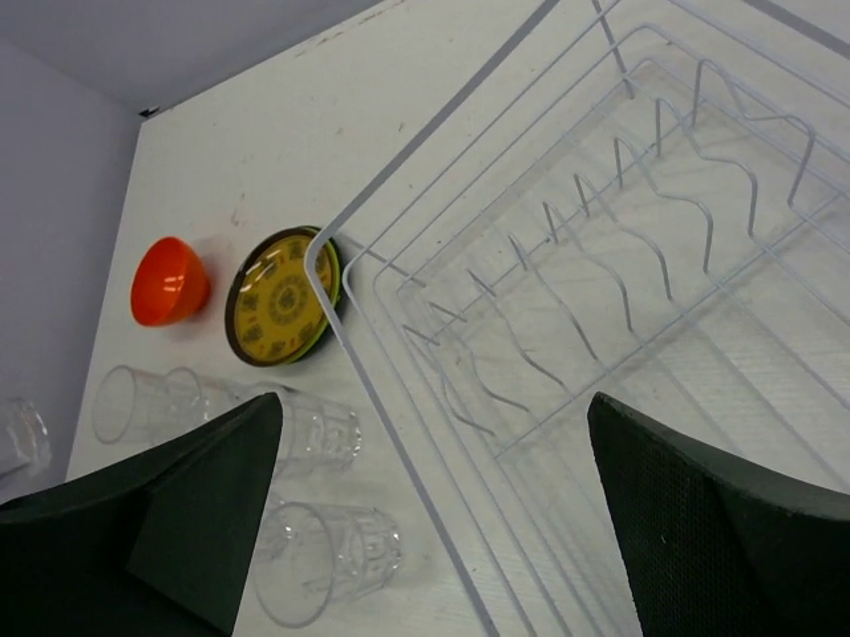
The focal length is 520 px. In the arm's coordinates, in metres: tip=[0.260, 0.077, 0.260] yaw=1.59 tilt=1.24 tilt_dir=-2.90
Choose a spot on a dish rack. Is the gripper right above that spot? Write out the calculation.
Dish rack: at (571, 262)
Spot straight below the gripper: (635, 443)
Error right in the picture ≈ -0.032 m
Error up in the picture ≈ 0.139 m
Picture right, in the arm's axes = (cos(yaw), sin(yaw)) = (cos(1.59), sin(1.59)) = (-0.019, 1.000)
Picture up, in the arm's axes = (-sin(yaw), cos(yaw)) = (-1.000, -0.019)
Move = error right × picture right + error up × picture up = -0.032 × (-0.019, 1.000) + 0.139 × (-1.000, -0.019) = (-0.138, -0.035) m
Target = tip + move = (0.260, 0.077) + (-0.138, -0.035) = (0.122, 0.042) m
Distance to move = √((-0.138)² + (-0.035)²) = 0.142 m
Lined up (within 0.02 m)? 0.142 ≥ 0.02, so no
